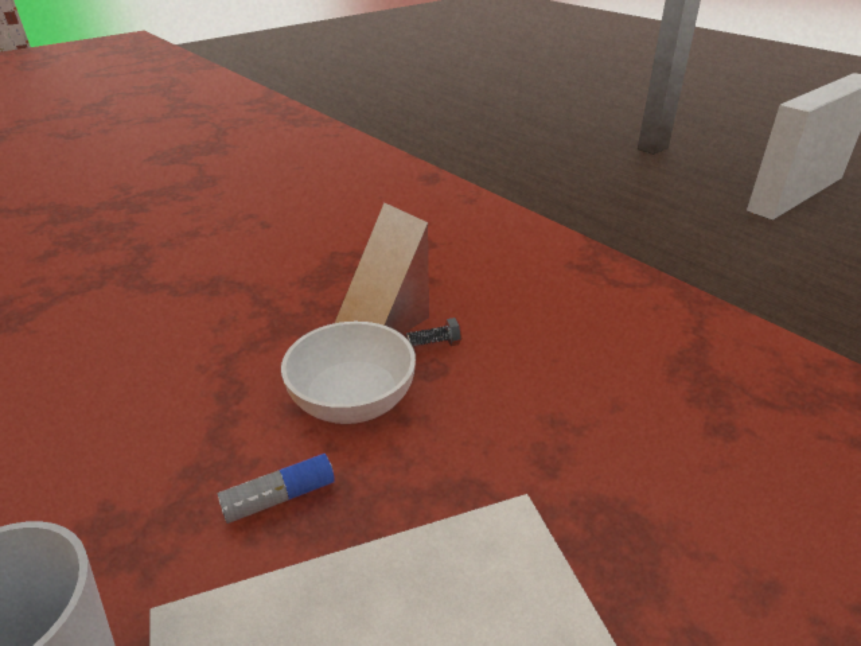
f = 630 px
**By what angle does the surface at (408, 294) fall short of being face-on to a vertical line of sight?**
approx. 90 deg

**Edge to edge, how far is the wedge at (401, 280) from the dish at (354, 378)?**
approx. 0.4 inches

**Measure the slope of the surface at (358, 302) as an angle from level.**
approx. 55 deg

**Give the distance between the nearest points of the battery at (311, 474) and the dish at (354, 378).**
approx. 1.1 inches

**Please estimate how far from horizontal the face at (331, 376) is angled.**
approx. 0 deg

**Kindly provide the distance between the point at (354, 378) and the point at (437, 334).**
approx. 2.9 inches

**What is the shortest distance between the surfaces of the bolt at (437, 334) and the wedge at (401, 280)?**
approx. 0.5 inches

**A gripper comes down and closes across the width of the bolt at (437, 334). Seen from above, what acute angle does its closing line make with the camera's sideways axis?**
approx. 75 deg

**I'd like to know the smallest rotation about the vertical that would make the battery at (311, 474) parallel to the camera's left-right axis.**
approx. 27 deg

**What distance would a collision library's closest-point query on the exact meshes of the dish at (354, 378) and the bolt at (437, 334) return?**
approx. 0.6 inches

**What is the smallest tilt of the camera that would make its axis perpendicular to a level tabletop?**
approx. 54 deg

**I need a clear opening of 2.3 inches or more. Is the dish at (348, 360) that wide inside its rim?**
yep

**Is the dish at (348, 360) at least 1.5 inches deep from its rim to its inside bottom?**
nope

